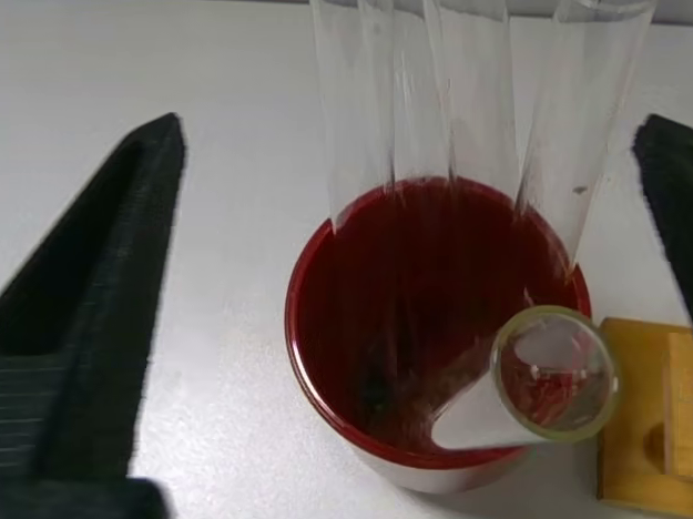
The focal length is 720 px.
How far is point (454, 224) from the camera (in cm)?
21.8
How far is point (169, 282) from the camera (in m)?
0.309
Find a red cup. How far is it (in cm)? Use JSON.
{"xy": [435, 262], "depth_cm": 22.6}
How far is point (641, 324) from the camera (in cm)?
25.7
